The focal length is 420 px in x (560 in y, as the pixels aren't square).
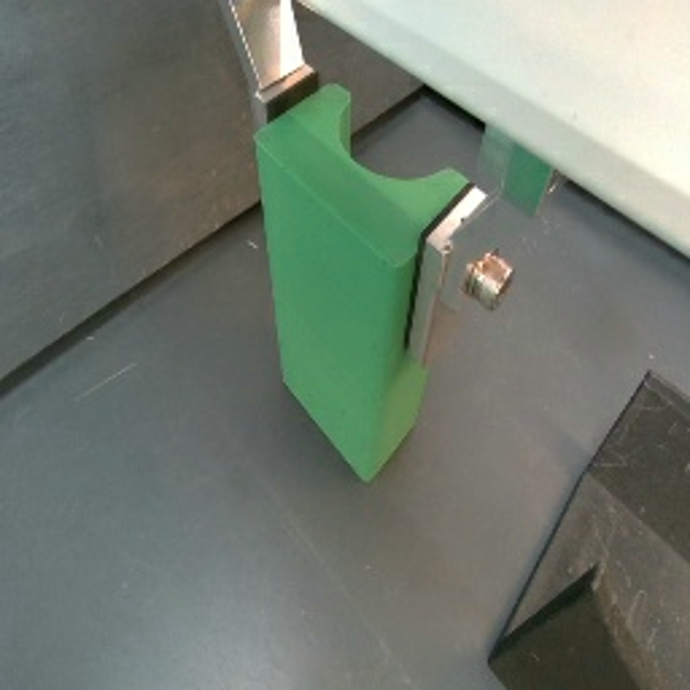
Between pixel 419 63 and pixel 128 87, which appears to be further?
pixel 128 87

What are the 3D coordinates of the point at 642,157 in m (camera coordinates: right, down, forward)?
(0.044, -0.020, 0.060)

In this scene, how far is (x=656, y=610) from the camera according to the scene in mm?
156

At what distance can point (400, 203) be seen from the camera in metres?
0.114

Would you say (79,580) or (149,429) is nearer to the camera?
(79,580)

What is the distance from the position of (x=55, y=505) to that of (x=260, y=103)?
0.150 meters

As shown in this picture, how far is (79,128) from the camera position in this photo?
0.208 metres

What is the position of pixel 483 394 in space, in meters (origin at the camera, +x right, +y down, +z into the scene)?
(0.072, 0.018, 0.207)

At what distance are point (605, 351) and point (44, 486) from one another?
0.276 meters

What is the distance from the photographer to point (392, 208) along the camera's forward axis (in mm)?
113

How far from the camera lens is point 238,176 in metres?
0.253

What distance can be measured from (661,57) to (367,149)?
0.260m

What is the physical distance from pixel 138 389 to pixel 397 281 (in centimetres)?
15.0

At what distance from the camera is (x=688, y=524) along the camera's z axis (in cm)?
16.4

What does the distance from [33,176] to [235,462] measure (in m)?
0.141

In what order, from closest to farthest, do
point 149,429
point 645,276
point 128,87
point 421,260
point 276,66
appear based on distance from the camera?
point 421,260 < point 276,66 < point 149,429 < point 128,87 < point 645,276

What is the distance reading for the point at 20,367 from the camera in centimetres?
19.9

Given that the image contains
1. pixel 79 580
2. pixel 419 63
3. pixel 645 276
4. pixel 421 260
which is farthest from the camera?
pixel 645 276

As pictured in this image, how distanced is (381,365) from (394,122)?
234 mm

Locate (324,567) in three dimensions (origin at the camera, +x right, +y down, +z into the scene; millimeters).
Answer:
(-5, 66, 167)

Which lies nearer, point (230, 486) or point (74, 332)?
point (230, 486)

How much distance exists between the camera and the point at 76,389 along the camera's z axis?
0.665 ft

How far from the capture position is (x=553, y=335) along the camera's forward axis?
22.6 centimetres
